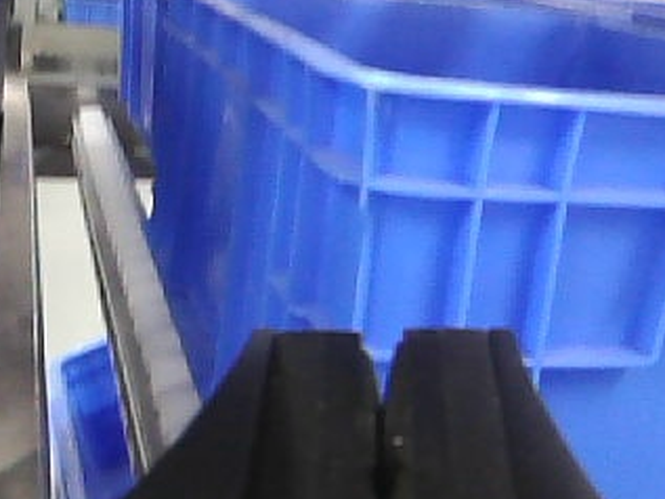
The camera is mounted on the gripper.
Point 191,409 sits 414 mm from the camera.
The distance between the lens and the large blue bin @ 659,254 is 315 mm.
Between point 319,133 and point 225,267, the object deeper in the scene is point 225,267.
